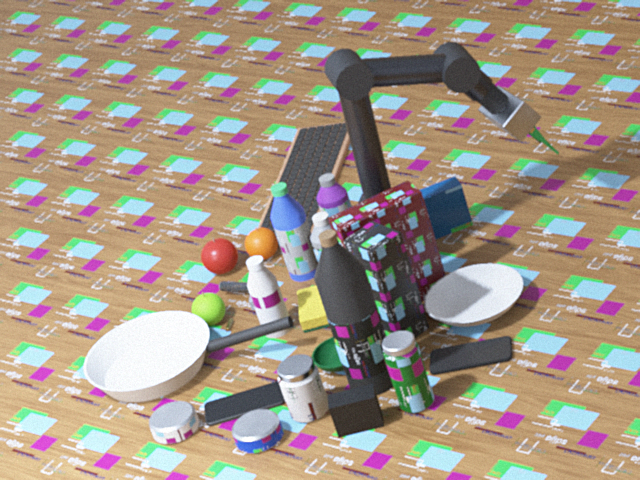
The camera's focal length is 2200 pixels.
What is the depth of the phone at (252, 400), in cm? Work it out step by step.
Real size ≈ 13.9 cm
Opposite edges: (205, 415), (281, 392)
Size in pixels = √((281 - 205)² + (415 - 392)²) = 79 px
Distance from the camera = focal length × real size / size in pixels = 2200 × 13.9 / 79 = 387.1 cm
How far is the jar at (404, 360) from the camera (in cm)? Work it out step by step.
Real size ≈ 14.3 cm
Opposite edges: (395, 332), (420, 411)
Size in pixels = √((420 - 395)² + (411 - 332)²) = 83 px
Distance from the camera = focal length × real size / size in pixels = 2200 × 14.3 / 83 = 379.0 cm
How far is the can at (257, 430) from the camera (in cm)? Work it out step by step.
Real size ≈ 8.3 cm
Opposite edges: (234, 439), (280, 423)
Size in pixels = √((280 - 234)² + (439 - 423)²) = 49 px
Distance from the camera = focal length × real size / size in pixels = 2200 × 8.3 / 49 = 372.7 cm
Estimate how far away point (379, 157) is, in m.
3.953
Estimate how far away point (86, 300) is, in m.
4.322
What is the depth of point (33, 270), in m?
4.481
